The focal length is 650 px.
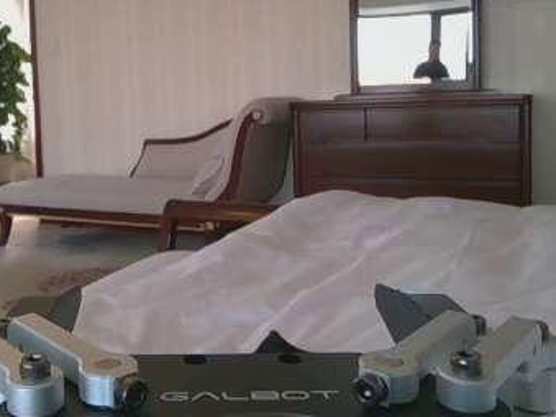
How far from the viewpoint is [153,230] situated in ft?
12.075

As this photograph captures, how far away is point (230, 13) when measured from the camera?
3.798m

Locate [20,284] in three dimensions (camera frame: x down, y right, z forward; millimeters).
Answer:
(368, -1232, 3011)

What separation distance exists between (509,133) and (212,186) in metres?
1.413

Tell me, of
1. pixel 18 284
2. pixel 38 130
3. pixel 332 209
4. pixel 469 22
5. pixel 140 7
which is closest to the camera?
pixel 332 209

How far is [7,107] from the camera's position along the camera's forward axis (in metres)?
5.025

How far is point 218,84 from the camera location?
3901mm

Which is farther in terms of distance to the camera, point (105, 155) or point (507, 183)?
point (105, 155)

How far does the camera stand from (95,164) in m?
4.288

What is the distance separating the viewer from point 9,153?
515.1cm

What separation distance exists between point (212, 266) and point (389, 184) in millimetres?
2240

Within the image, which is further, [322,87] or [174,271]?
[322,87]

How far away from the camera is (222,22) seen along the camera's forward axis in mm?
3823

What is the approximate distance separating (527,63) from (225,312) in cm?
289.9

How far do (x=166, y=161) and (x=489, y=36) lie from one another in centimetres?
194.6

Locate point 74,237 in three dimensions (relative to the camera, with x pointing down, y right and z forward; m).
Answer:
(0.182, -1.272, 3.956)

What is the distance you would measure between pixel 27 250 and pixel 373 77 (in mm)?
2203

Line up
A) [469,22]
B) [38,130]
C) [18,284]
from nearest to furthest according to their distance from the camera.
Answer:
[18,284], [469,22], [38,130]

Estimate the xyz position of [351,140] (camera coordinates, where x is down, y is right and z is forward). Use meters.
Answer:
(-0.340, 0.355, 3.247)

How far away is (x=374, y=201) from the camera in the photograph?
1.731 m

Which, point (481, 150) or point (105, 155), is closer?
point (481, 150)

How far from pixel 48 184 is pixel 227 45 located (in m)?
1.374

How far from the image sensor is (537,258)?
3.853 feet
